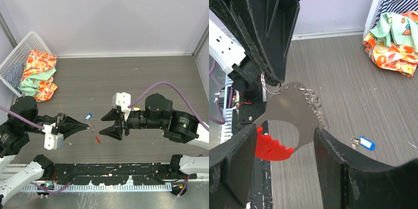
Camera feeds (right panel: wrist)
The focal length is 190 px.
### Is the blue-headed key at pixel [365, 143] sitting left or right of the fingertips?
right

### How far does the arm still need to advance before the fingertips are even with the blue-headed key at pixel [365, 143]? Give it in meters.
0.159 meters

